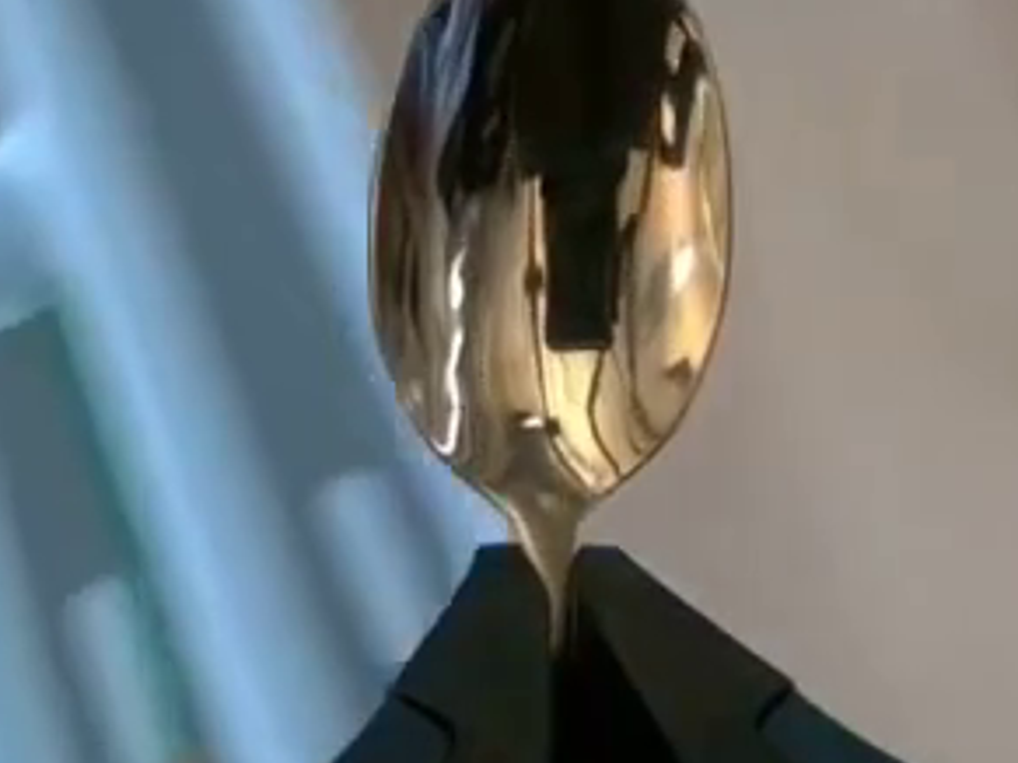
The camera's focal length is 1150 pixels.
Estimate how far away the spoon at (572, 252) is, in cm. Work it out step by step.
Actual size ≈ 3.3 cm
Opposite edges: (369, 252), (729, 252)
Size in the image = 729 - 369 = 360 px
Depth = focal length * actual size / size in the image = 1150 * 3.3 / 360 = 10.5 cm
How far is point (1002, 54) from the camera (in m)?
0.260
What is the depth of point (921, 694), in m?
0.222
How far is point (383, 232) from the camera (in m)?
0.105
